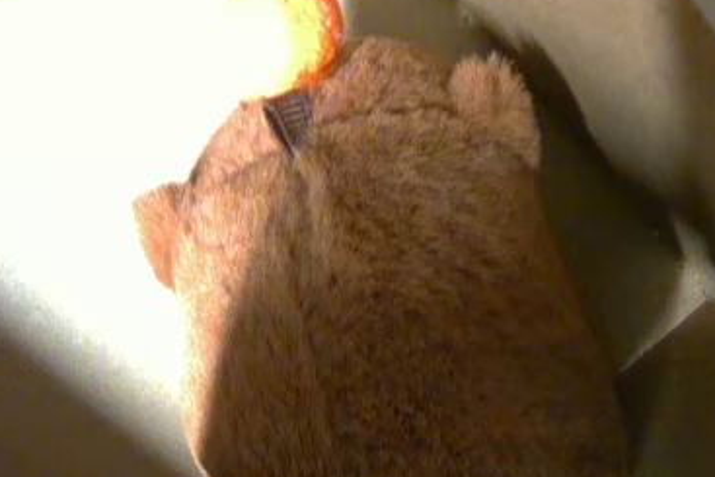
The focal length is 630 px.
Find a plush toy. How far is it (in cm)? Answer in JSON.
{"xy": [406, 437], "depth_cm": 8.1}
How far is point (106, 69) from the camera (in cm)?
13.9
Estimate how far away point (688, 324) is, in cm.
15.4
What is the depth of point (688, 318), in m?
0.16
